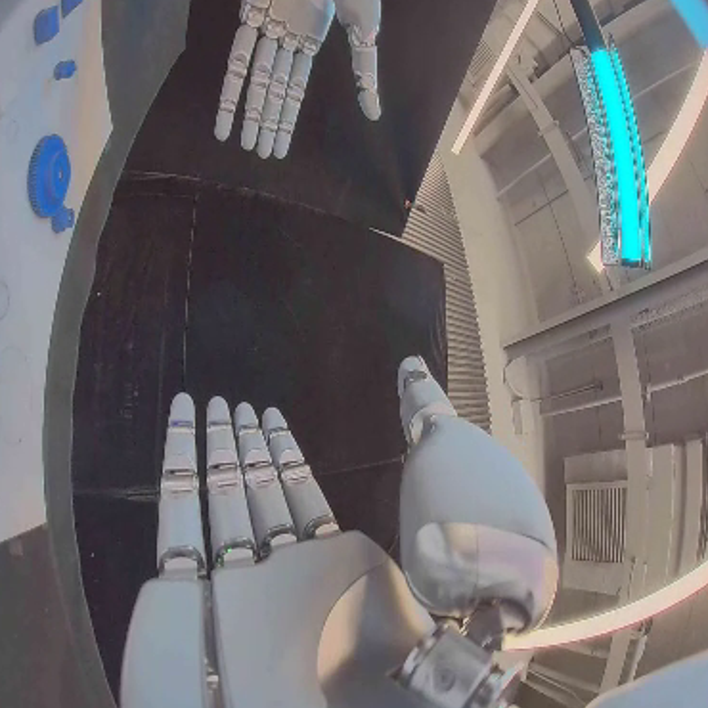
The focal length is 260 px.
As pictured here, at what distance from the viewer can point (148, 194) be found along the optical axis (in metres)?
0.632

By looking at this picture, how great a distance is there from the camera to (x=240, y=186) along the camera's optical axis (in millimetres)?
800

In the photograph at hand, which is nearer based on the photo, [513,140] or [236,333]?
[236,333]

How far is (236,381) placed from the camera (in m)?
0.705

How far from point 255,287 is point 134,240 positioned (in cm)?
42.3

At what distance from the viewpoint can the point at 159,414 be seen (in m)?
0.582

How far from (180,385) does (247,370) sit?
20.0 centimetres

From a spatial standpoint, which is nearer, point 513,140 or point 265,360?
point 265,360

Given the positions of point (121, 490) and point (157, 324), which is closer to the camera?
point (121, 490)

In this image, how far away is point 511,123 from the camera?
2.124m

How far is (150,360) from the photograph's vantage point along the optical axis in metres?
0.594

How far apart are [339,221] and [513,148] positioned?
2.548m

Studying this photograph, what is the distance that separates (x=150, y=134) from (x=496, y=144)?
3105 mm

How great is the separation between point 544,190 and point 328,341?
281.6cm

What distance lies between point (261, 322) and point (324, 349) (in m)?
0.225

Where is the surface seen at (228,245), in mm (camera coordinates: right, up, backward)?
(-400, 287, -756)

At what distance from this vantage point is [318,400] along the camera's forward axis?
2.723 ft

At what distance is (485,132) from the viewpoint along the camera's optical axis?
2.331 m

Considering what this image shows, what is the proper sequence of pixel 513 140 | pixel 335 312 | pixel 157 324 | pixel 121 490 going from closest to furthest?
1. pixel 121 490
2. pixel 157 324
3. pixel 335 312
4. pixel 513 140

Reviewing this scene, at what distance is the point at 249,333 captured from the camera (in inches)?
29.55

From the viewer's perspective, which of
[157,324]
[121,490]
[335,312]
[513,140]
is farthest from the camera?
[513,140]

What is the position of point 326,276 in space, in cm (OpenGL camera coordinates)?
(-10.1, 23.0, -94.0)

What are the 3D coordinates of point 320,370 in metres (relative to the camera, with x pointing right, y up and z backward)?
(-0.112, -0.043, -0.858)
